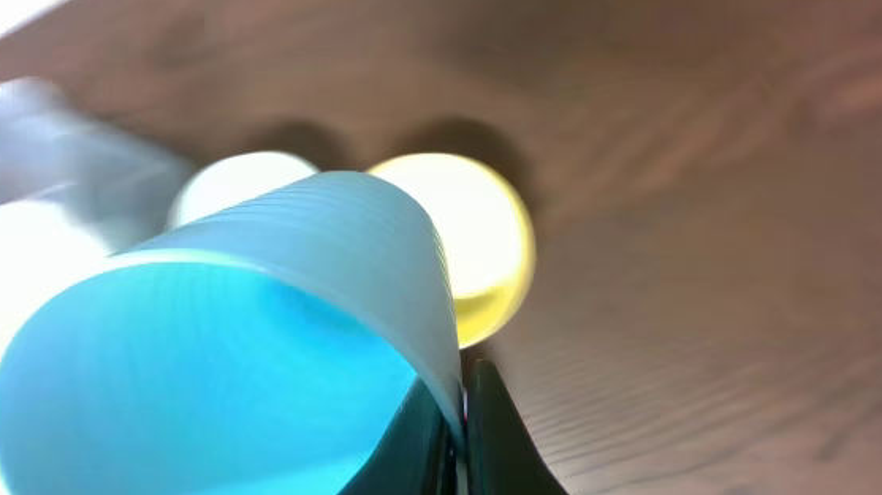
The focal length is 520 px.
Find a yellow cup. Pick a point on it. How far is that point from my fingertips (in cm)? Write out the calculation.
Where the fingertips would meet: at (451, 403), depth ≈ 9.5 cm
Yellow cup: at (474, 206), depth ≈ 35.3 cm
Ahead = object depth - fingertip depth = 35.3 - 9.5 = 25.8 cm
Right of the fingertips ≈ 1.5 cm
Down from the fingertips ≈ -4.0 cm
Distance = √(ahead² + right² + down²) = √(25.8² + 1.5² + (-4.0)²) = 26.2 cm
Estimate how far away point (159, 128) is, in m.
0.428
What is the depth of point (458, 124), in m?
0.362
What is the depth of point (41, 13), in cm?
47.4
